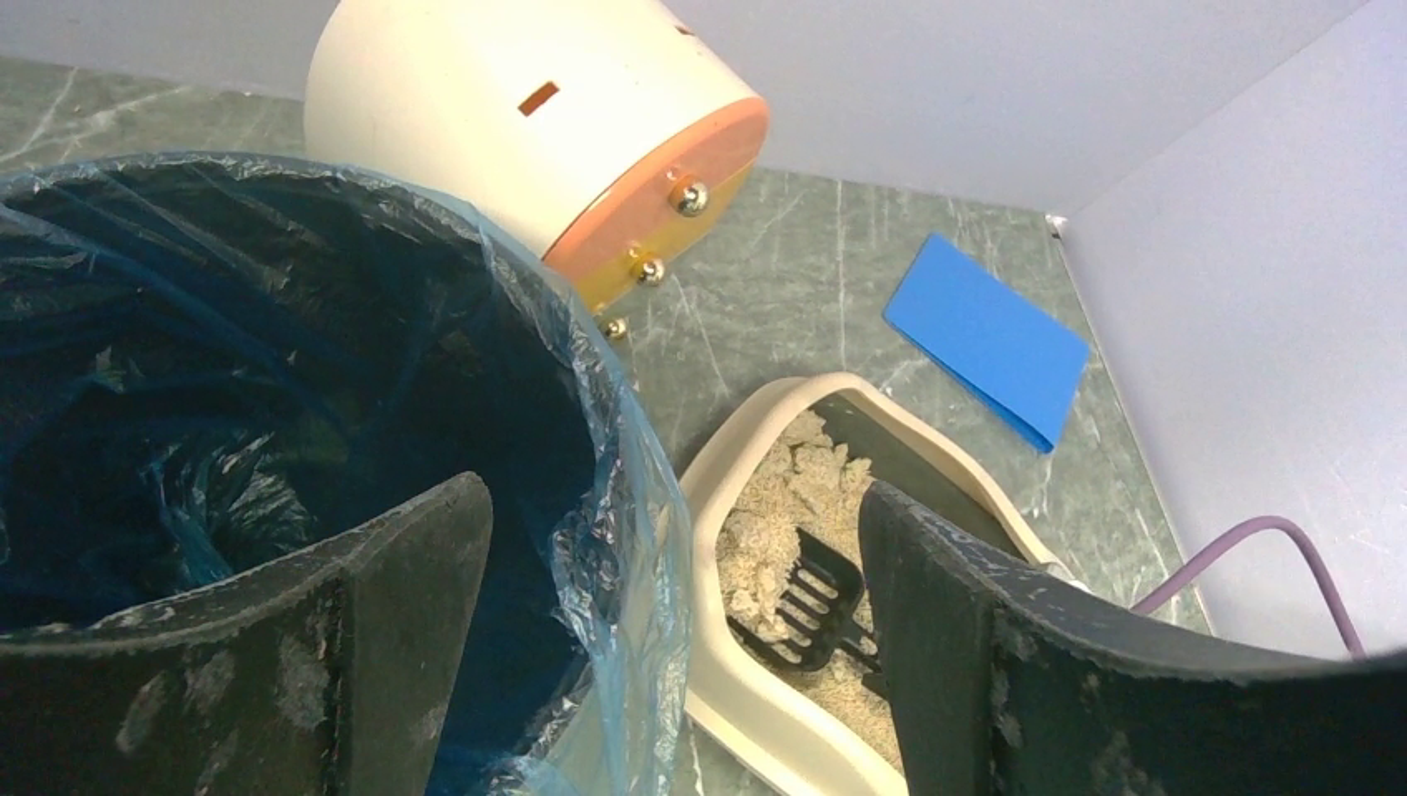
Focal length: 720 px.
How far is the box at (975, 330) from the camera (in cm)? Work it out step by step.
Actual size ≈ 22.8 cm
Edge pixels: (902, 276), (1071, 402)
Size in pixels = √((1071 - 902)² + (402 - 276)²) = 211 px
Depth = focal length × actual size / size in pixels = 720 × 22.8 / 211 = 77.8 cm
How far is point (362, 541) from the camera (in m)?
0.103
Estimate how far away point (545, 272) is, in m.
0.275
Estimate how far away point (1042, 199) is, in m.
0.903
